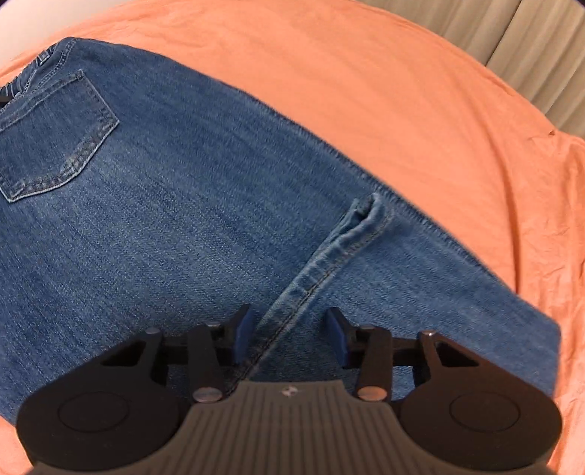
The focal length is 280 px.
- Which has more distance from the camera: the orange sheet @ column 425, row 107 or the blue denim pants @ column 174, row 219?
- the orange sheet
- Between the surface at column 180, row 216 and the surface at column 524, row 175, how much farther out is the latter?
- 130 mm
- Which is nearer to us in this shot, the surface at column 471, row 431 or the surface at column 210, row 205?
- the surface at column 471, row 431
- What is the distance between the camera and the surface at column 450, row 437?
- 39 mm
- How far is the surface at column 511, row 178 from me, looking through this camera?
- 264 mm
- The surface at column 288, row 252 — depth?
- 151 mm
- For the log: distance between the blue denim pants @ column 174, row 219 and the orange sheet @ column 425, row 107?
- 317 mm
